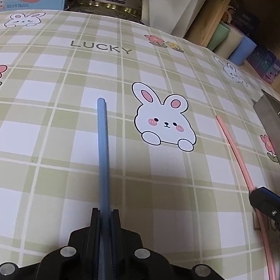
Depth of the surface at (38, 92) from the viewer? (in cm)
17.3 cm

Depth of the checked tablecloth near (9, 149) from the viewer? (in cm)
12.7 cm

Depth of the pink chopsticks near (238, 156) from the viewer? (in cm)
21.9 cm

